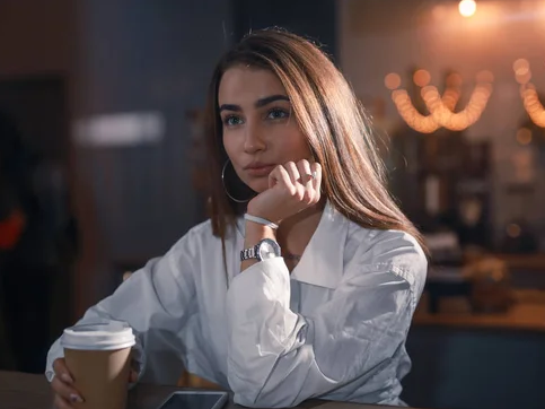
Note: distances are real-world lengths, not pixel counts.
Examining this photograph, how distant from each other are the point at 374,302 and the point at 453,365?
2047 millimetres

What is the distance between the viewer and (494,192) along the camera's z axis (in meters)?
4.27

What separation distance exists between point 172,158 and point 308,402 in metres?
3.42

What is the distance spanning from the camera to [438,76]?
4.20 metres

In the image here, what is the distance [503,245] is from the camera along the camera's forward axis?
414 centimetres

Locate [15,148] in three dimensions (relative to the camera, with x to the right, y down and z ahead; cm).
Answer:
(-155, -34, 449)

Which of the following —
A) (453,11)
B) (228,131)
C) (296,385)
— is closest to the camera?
(296,385)

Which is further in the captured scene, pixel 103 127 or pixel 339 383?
pixel 103 127

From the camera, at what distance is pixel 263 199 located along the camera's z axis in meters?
1.27

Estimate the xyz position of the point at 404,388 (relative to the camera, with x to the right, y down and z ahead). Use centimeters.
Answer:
(58, 81, 326)

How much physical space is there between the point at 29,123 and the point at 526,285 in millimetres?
3046

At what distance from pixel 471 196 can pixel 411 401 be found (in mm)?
1444

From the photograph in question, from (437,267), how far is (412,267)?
1.93m

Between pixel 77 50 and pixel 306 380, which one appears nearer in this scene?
pixel 306 380

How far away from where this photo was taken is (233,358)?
1179mm

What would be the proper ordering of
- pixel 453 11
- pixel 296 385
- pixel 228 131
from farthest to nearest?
pixel 453 11 → pixel 228 131 → pixel 296 385

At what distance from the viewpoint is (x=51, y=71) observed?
4.60 m

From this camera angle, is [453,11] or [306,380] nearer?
[306,380]

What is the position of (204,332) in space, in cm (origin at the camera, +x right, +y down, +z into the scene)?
(-14, 27, 157)

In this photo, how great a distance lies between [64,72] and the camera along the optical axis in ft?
15.0

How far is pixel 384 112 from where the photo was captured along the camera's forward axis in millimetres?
4225

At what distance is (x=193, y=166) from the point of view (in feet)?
14.3

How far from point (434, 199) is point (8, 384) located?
324 centimetres
